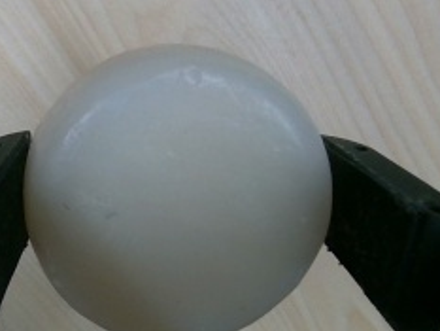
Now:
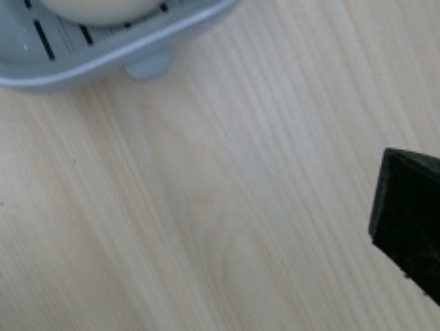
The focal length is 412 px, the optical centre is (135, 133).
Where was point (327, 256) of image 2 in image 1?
[330, 74]
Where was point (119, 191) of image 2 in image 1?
[44, 14]
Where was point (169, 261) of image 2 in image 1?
hidden
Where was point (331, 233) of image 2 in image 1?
[333, 43]
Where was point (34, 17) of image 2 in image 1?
out of view
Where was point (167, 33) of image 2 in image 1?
out of view
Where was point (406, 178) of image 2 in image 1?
on the gripper
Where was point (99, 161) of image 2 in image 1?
out of view
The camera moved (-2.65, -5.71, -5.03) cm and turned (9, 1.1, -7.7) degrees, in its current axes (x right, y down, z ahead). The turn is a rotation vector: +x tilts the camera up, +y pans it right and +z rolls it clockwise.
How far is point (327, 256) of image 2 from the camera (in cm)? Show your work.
Same point in image 1: (330, 74)
Lens distortion: small
Corrected for the turn = (330, 74) rotated by (-9, -1.1, 7.7) degrees = (321, 165)
Shift in y = 165 - 256 = -91 px
Pixels from centre = 165 - 133 = 32 px
Depth = (focal length * move down - pixels from centre * move ahead) / shift = (412 * (-5.71) - 32 * (-5.03)) / (-91) = (-2352.52 - (-160.96)) / (-91) = -2191.56 / (-91) = 24.1 cm
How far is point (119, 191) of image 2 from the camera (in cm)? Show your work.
Same point in image 1: (44, 14)
Lens distortion: small
Corrected for the turn = (44, 14) rotated by (-9, -1.1, 7.7) degrees = (51, 70)
Shift in y = 70 - 191 = -121 px
Pixels from centre = 70 - 133 = -63 px
Depth = (focal length * move down - pixels from centre * move ahead) / shift = (412 * (-5.71) - (-63) * (-5.03)) / (-121) = (-2352.52 - 316.89) / (-121) = -2669.41 / (-121) = 22.1 cm
